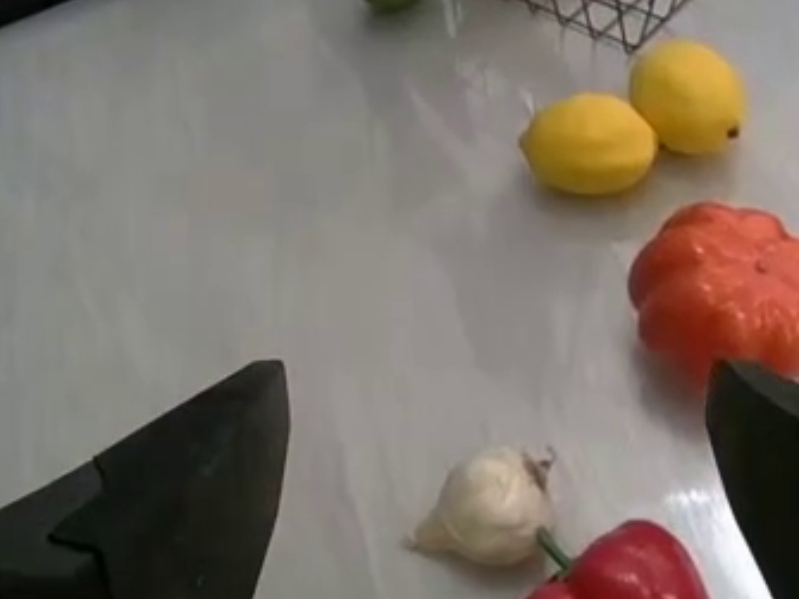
(1) Moving the ribbed red tomato seen at (733, 299) horizontally to reach the lemon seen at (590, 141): right or left?
Solution: left
(2) The lemon is the goal: which vertical direction on screen gets the ribbed red tomato seen at (733, 299) there?
Solution: up
(3) Is the lemon less than 5.1 cm wide from edge to edge? Return a boolean.
Solution: false
